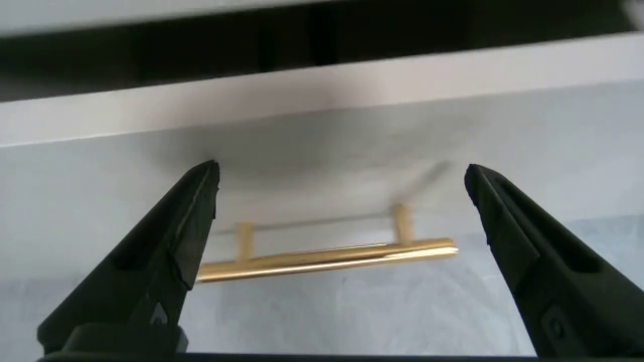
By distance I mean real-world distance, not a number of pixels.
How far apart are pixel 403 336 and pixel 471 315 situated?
0.127 meters

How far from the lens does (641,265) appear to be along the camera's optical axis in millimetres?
589

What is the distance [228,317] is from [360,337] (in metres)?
0.245

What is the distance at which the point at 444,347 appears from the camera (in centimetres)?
54.7

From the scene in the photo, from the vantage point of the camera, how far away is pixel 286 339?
1.906ft

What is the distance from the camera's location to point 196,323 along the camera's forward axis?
0.608m

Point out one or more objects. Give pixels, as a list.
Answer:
- gold handle [327, 258]

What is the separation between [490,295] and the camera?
0.584 m

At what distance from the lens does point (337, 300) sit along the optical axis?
60.2 cm

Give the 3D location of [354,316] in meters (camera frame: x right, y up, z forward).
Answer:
(0.061, -0.244, 0.587)

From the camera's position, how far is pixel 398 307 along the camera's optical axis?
588 millimetres

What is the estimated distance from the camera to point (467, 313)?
1.884 feet

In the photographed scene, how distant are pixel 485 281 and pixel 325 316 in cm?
29.9

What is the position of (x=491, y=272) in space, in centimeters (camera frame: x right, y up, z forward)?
(31.5, -16.9, 60.1)

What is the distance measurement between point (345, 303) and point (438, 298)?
16.7 cm
